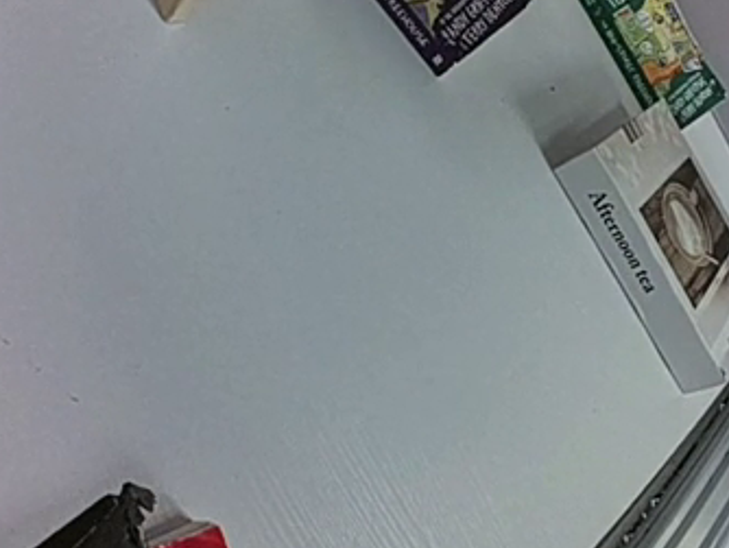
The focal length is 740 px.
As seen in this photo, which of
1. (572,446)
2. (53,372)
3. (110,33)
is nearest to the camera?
(53,372)

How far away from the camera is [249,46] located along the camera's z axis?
432 mm

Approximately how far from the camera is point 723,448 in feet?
1.856

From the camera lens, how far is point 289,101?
43.7 centimetres

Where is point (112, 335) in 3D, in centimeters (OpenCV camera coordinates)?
(-11.8, 3.0, 33.6)

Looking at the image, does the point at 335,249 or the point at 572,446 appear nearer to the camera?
the point at 335,249

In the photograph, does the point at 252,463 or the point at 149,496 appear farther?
the point at 252,463

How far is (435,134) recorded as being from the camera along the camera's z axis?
500 mm

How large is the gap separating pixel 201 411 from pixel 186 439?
16 mm

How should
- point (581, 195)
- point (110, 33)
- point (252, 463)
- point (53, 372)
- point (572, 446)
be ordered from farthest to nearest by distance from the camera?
point (581, 195)
point (572, 446)
point (110, 33)
point (252, 463)
point (53, 372)

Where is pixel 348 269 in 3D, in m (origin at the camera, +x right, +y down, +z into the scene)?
(-0.009, -0.002, 0.424)

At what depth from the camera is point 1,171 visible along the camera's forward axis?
325mm

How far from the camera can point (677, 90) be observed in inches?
27.27

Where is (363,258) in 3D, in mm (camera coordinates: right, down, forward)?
(-1, -9, 433)

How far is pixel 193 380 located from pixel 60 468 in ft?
0.259

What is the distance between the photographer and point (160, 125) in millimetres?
382

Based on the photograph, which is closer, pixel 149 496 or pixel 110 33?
pixel 149 496

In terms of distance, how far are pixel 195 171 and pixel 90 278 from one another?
0.278ft

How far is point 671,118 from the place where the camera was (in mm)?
622

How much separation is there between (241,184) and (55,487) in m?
0.188

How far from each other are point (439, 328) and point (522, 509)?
12.5 centimetres

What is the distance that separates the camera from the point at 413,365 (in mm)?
430

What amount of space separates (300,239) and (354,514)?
0.151 meters
